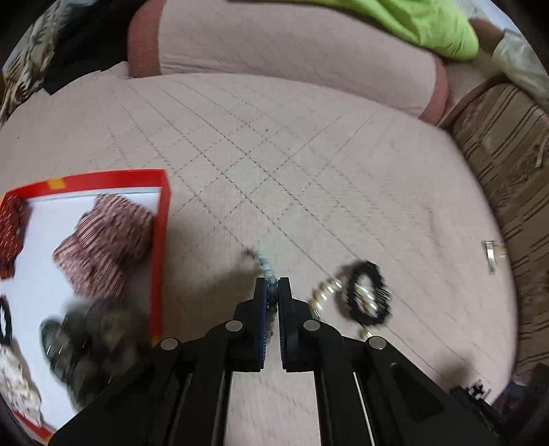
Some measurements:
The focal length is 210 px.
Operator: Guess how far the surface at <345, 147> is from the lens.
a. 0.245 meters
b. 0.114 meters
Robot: a.
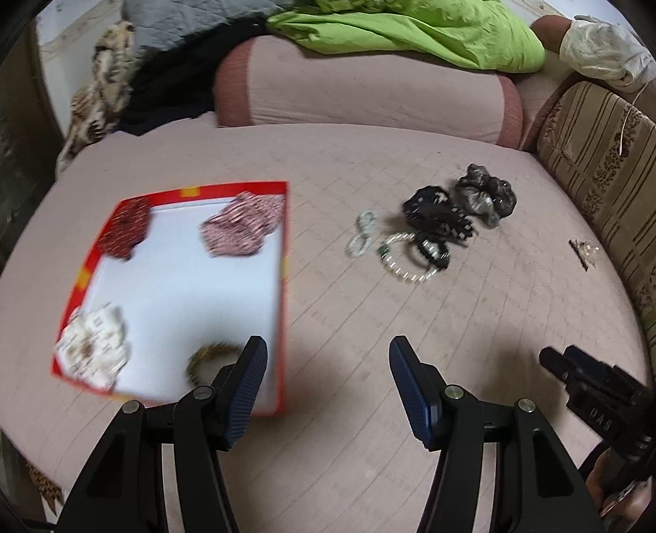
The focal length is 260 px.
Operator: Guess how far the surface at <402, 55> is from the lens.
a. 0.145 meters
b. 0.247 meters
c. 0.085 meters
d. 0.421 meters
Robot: d.
